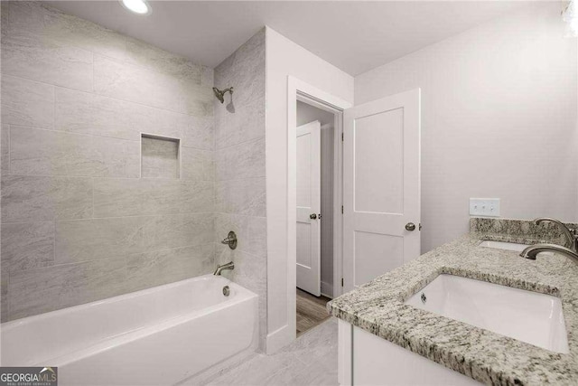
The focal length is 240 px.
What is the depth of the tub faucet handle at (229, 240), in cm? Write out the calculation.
Edges: (233, 230), (224, 244)
True span ~ 14.4 cm
Apparent span = sqrt((233 - 224)**2 + (244 - 230)**2) = 17 px
Depth = focal length * true span / apparent span = 240 * 14.4 / 17 = 203.3 cm
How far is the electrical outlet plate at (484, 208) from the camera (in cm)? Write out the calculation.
Edges: (468, 207), (500, 207)
True span ~ 23.1 cm
Apparent span = 500 - 468 = 32 px
Depth = focal length * true span / apparent span = 240 * 23.1 / 32 = 173.2 cm
